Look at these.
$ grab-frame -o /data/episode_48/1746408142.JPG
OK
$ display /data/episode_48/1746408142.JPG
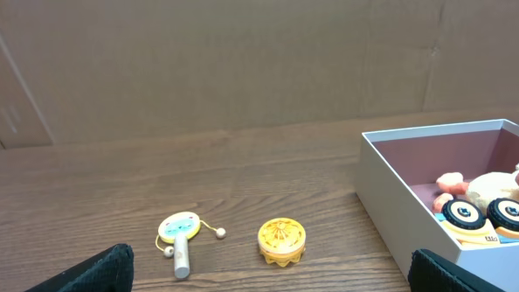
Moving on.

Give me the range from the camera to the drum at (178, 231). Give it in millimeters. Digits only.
337
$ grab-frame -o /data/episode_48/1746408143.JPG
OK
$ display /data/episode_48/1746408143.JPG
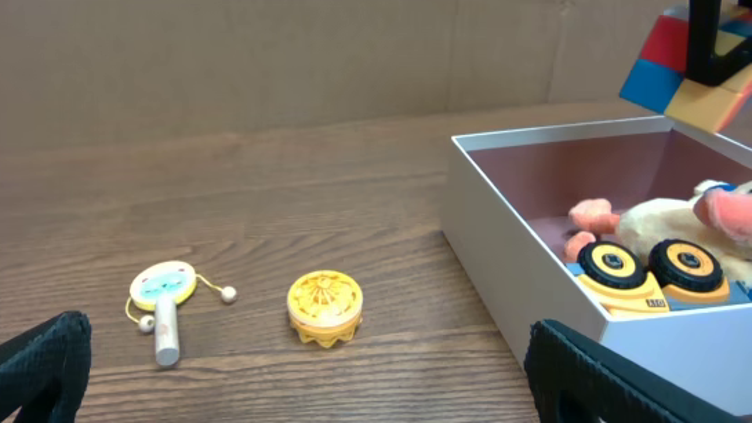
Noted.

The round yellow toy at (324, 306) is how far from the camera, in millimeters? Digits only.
299
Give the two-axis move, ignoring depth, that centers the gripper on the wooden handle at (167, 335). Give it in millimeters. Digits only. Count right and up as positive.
-93, -148
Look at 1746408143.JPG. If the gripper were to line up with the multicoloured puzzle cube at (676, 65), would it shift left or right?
right
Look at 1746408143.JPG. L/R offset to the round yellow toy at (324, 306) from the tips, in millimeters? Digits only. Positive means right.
+9
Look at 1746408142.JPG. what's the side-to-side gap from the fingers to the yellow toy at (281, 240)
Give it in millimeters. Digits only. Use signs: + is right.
+9
